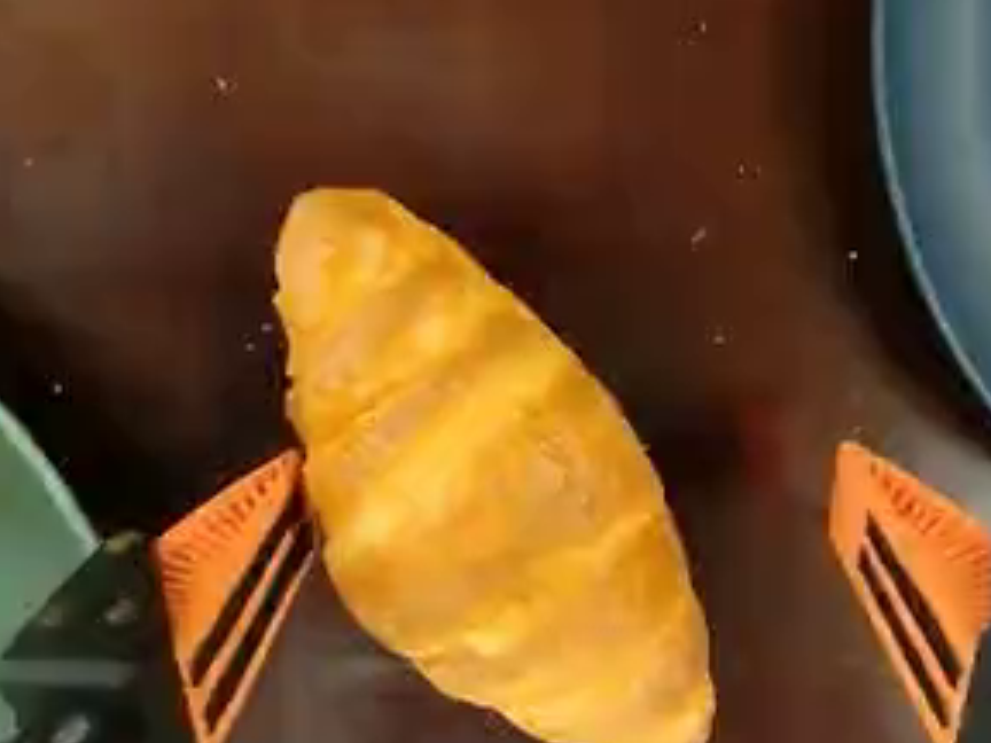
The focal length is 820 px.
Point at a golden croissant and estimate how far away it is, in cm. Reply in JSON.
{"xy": [483, 483], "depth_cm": 14.9}
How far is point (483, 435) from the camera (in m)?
0.149
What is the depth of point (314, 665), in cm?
19.4
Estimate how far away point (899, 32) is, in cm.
17.8
